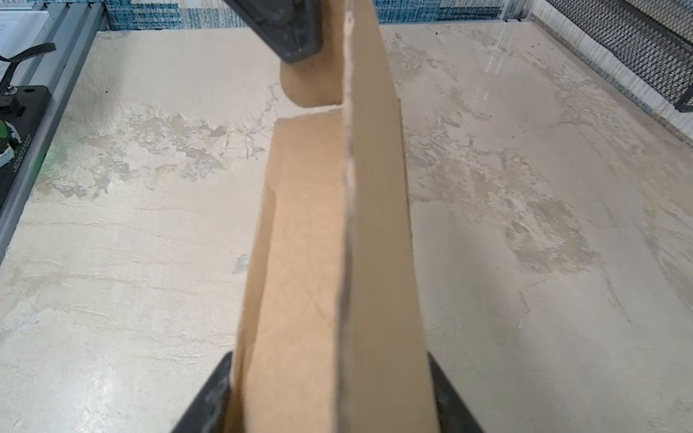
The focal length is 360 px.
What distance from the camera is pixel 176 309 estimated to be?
0.265m

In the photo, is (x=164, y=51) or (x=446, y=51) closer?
(x=164, y=51)

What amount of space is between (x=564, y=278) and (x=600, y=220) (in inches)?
3.46

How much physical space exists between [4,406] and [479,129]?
46.1cm

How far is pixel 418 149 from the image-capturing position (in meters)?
0.395

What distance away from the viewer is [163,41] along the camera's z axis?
46.2 centimetres

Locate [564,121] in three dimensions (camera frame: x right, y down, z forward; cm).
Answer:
(27.0, -11.2, 45.9)

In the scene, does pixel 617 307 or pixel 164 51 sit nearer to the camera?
pixel 617 307

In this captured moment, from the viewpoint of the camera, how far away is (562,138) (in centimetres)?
43.8

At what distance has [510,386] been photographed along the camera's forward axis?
0.267 meters

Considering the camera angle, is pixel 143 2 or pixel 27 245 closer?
pixel 27 245

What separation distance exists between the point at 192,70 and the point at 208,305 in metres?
0.299

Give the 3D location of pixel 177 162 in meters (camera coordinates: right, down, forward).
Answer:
(-0.164, -0.050, 0.342)

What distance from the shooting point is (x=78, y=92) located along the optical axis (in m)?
0.382

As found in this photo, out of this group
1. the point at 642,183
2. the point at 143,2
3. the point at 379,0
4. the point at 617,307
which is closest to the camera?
the point at 617,307

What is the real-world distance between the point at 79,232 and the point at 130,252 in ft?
0.158

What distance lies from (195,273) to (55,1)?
509mm

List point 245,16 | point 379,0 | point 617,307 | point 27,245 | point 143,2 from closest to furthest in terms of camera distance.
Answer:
point 245,16 → point 27,245 → point 617,307 → point 143,2 → point 379,0

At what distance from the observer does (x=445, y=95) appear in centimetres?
46.2

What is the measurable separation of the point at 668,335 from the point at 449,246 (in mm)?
168

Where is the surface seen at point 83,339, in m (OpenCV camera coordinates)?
(-0.176, 0.076, 0.245)

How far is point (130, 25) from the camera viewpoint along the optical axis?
54.0cm

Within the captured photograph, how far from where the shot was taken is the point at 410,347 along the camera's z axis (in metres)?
0.072
